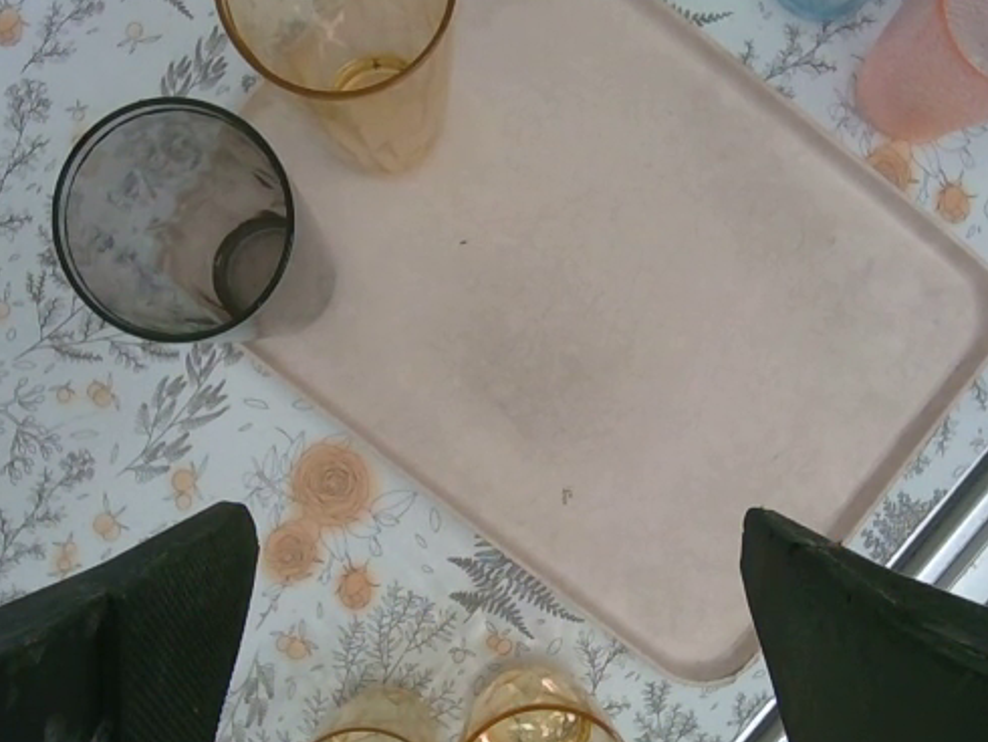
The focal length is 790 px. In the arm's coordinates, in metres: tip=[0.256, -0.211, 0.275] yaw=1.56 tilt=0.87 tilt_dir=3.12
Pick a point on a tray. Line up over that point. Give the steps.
Tray: pixel (642, 315)
Spot straight below the gripper: (496, 459)
Gap right in the picture ≈ 0.075 m
Gap up in the picture ≈ 0.075 m
Picture right, in the arm's axes = (cos(yaw), sin(yaw)) = (cos(1.56), sin(1.56)) = (0.011, 1.000)
Picture up, in the arm's axes = (-sin(yaw), cos(yaw)) = (-1.000, 0.011)
Move = gap right · picture right + gap up · picture up = 0.075 · (0.011, 1.000) + 0.075 · (-1.000, 0.011) = (-0.074, 0.076) m
New position = tip + move = (0.256, -0.211) + (-0.074, 0.076) = (0.182, -0.135) m
Distance to move = √((-0.074)² + 0.076²) = 0.106 m
Already lined up (within 0.02 m)? 0.106 ≥ 0.02, so no
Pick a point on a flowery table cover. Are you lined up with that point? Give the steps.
Flowery table cover: pixel (27, 440)
Spot straight below the gripper: (496, 459)
Gap right in the picture ≈ -0.247 m
Gap up in the picture ≈ 0.010 m
Picture right, in the arm's axes = (cos(yaw), sin(yaw)) = (cos(1.56), sin(1.56)) = (0.011, 1.000)
Picture up, in the arm's axes = (-sin(yaw), cos(yaw)) = (-1.000, 0.011)
Move = gap right · picture right + gap up · picture up = -0.247 · (0.011, 1.000) + 0.010 · (-1.000, 0.011) = (-0.013, -0.247) m
New position = tip + move = (0.256, -0.211) + (-0.013, -0.247) = (0.243, -0.458) m
Distance to move = √((-0.013)² + (-0.247)²) = 0.247 m
Lined up (within 0.02 m)? 0.247 ≥ 0.02, so no
